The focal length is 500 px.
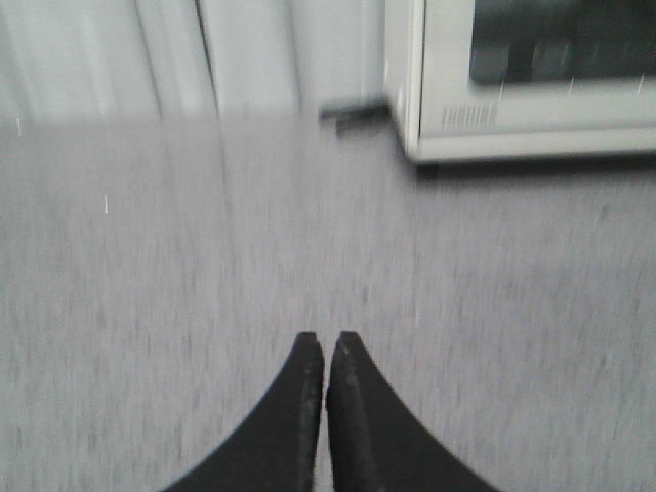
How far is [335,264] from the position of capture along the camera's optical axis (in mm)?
316

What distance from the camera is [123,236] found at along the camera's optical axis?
0.370 meters

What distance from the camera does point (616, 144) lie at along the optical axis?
36.6 centimetres

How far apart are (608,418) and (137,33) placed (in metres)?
0.627

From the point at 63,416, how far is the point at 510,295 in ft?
0.736

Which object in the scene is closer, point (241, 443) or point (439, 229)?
point (241, 443)

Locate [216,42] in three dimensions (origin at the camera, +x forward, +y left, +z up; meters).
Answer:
(0.627, 0.138, 0.226)

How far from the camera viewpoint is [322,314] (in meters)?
0.272

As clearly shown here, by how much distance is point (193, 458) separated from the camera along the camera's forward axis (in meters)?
0.196

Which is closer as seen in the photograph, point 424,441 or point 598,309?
point 424,441

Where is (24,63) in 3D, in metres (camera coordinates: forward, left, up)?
(0.643, 0.384, 0.205)

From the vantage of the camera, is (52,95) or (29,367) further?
(52,95)

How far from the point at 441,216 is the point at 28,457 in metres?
0.278

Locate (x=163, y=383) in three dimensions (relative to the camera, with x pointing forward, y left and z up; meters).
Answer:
(0.232, 0.075, -0.072)

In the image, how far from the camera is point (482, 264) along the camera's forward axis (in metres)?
0.306

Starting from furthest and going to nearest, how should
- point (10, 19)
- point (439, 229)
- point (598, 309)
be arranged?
point (10, 19), point (439, 229), point (598, 309)

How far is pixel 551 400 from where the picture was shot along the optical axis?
21.0 centimetres

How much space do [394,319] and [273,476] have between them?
8.15 inches

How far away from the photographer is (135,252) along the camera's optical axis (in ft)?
1.136

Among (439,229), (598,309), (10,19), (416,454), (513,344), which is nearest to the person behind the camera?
(416,454)

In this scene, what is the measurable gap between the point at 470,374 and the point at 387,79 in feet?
1.229

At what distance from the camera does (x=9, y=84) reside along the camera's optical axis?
0.655 meters
